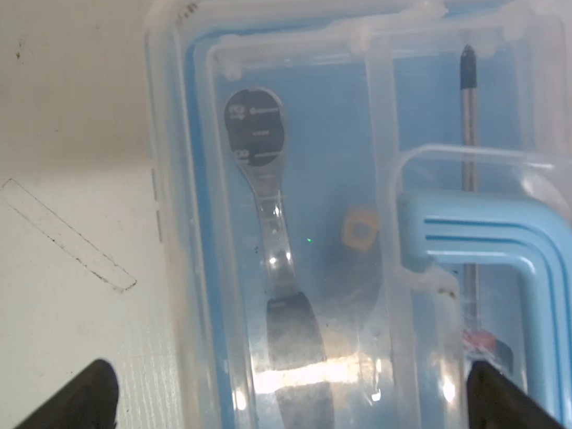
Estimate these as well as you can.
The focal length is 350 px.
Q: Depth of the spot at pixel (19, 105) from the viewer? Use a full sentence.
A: From the viewpoint of this photo, the spot at pixel (19, 105) is 20.1 cm away.
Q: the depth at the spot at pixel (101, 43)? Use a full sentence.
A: In camera coordinates, the spot at pixel (101, 43) has a depth of 20.1 cm.
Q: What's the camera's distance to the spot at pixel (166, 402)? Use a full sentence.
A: The spot at pixel (166, 402) is at a depth of 22.7 cm.
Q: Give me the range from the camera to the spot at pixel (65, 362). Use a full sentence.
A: The camera is separated from the spot at pixel (65, 362) by 22.0 cm.
